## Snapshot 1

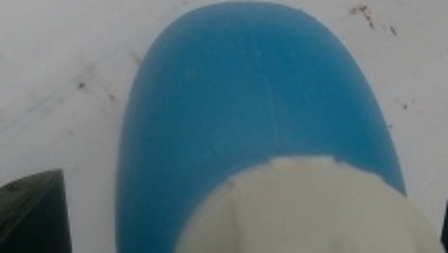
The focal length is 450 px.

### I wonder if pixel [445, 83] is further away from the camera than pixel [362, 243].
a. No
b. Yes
b

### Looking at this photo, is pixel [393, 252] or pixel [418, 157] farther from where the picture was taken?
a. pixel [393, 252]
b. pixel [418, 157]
b

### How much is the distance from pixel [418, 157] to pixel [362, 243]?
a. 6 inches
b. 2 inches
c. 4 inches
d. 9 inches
d

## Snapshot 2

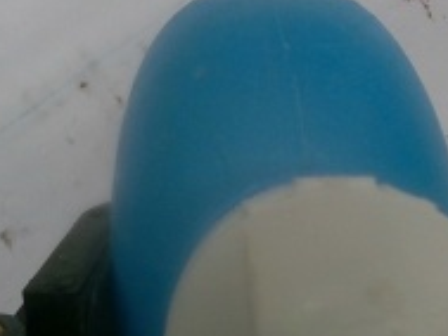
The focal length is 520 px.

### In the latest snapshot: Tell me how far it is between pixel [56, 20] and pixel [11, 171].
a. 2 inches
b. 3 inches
b

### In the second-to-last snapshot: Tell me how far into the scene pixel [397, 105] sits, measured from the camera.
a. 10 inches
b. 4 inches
a

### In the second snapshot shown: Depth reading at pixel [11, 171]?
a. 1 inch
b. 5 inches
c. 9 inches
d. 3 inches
c

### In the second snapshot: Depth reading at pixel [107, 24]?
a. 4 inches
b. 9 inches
b

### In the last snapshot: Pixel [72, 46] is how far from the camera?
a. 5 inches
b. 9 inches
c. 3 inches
b

